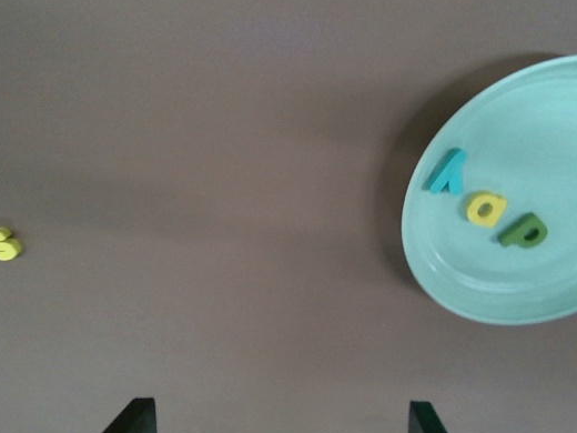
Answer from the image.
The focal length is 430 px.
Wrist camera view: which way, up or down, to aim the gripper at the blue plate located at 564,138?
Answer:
up
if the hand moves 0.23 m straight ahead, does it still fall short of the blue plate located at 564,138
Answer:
no
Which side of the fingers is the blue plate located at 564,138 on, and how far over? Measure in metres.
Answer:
right 0.181 m
